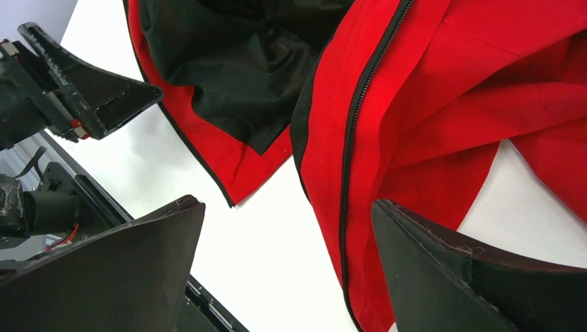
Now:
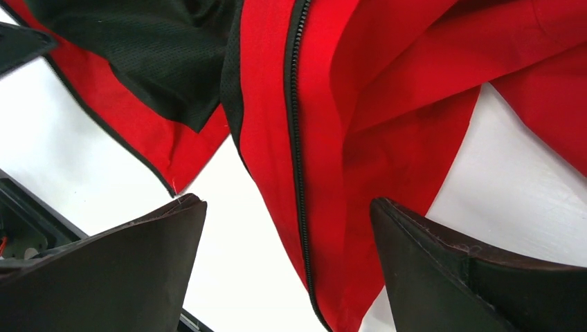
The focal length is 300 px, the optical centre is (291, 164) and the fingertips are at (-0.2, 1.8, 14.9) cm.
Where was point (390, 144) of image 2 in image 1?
[421, 181]
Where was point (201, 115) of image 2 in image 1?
[265, 140]
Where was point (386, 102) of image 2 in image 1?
[422, 146]
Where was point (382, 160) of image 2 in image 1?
[413, 193]
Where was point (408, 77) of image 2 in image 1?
[441, 129]
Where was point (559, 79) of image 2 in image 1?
[564, 143]
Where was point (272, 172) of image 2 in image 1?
[326, 193]
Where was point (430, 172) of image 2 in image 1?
[454, 208]
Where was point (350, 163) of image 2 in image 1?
[386, 193]
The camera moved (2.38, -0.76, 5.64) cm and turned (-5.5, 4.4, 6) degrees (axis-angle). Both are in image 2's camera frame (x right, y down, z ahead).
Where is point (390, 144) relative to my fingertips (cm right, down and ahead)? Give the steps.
In image 1: (421, 181)
Lens distortion: small
With the camera's turn undone = (421, 181) rotated by (5.5, -4.4, -6) degrees = (394, 140)
Shift in x = 394 − 390 = 4 px, too small to triangulate
Depth by eye ≈ 20.8 cm
Right of the camera = (x − centre x) × depth / focal length = (390 − 291) × 20.8 / 300 = 6.9 cm
Down from the camera = (y − centre y) × depth / focal length = (144 − 164) × 20.8 / 300 = -1.4 cm
From the fingertips = (right, down, depth) − fingertips = (6.9, -1.4, 20.8) − (-0.2, 1.8, 14.9) = (7.1, -3.2, 5.9) cm
Between the fingers? no
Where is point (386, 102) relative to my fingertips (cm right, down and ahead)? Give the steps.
In image 1: (422, 146)
Lens distortion: small
With the camera's turn undone = (422, 146) rotated by (5.5, -4.4, -6) degrees = (393, 106)
Shift in x = 393 − 386 = 7 px, too small to triangulate
Depth by eye ≈ 18.3 cm
Right of the camera ≈ 5.9 cm
Down from the camera ≈ -3.9 cm
From the fingertips = (right, down, depth) − fingertips = (5.9, -3.9, 18.3) − (-0.2, 1.8, 14.9) = (6.1, -5.7, 3.4) cm
Between the fingers? no
